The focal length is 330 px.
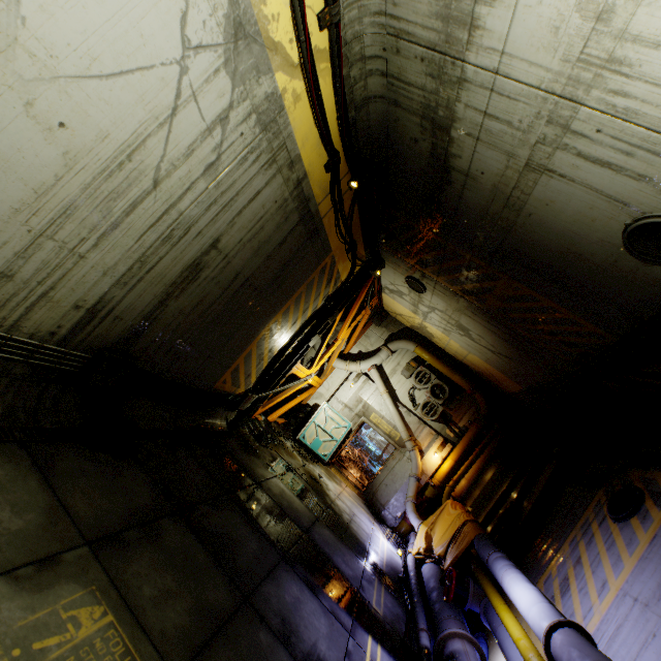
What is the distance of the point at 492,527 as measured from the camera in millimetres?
10781

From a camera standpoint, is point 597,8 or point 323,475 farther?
point 323,475

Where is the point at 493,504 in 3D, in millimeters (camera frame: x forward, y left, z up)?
(11586, -5702, -6101)

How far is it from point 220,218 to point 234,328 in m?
2.69

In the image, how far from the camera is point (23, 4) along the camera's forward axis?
2.41 m

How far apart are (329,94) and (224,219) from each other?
2.58m

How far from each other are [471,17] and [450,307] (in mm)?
7739

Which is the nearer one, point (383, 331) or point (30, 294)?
point (30, 294)

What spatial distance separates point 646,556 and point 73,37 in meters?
9.96

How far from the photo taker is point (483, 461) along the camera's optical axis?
1270 centimetres

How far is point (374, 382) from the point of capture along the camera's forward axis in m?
15.2

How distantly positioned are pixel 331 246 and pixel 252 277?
8.24ft

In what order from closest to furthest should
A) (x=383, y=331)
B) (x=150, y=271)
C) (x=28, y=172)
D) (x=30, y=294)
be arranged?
(x=28, y=172)
(x=30, y=294)
(x=150, y=271)
(x=383, y=331)

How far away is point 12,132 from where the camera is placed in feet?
9.05

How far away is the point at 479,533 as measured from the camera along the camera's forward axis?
8461 millimetres

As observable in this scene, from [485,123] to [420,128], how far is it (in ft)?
4.02

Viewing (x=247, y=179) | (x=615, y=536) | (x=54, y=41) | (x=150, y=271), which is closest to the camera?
(x=54, y=41)

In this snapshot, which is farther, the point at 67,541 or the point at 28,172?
the point at 67,541

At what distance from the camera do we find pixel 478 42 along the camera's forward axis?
4.06 meters

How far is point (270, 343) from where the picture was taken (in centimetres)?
877

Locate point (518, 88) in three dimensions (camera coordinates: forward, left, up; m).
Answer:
(4.16, -2.37, 3.05)

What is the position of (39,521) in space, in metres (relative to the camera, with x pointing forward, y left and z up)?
(3.21, 2.82, -1.85)

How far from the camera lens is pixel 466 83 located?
15.0 feet
